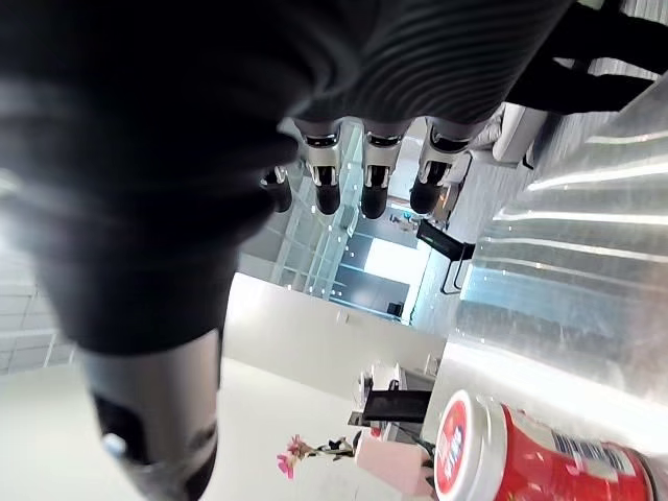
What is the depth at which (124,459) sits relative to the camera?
0.061 meters

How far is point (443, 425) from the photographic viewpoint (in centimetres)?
16.7

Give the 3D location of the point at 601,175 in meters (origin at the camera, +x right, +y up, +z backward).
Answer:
(0.220, 0.069, -0.250)

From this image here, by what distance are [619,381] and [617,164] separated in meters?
0.159

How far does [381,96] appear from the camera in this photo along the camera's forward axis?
0.273 feet

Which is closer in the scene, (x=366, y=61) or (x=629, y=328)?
(x=366, y=61)

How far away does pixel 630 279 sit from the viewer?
0.613 ft

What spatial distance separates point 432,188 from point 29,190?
15.1 cm

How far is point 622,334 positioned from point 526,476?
0.403 feet

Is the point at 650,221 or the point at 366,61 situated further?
the point at 650,221

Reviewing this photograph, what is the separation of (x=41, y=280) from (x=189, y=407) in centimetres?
3.4

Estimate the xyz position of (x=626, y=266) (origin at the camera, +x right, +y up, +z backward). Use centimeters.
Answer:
(18.7, -0.3, -19.4)

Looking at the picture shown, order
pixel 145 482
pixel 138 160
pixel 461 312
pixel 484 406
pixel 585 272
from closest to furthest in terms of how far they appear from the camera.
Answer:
pixel 138 160 < pixel 145 482 < pixel 484 406 < pixel 585 272 < pixel 461 312

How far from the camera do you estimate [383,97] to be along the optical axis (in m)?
0.083

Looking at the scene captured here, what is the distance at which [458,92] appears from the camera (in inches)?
3.24

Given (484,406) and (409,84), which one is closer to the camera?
(409,84)

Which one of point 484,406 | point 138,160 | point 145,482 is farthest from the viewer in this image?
point 484,406

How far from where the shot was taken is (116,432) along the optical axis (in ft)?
0.192

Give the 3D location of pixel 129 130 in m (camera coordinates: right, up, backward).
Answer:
(-0.026, 0.018, -0.042)

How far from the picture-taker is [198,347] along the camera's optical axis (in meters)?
0.060

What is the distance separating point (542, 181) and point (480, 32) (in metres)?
0.391

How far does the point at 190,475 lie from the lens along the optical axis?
0.224 ft

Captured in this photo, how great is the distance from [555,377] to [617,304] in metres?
0.077
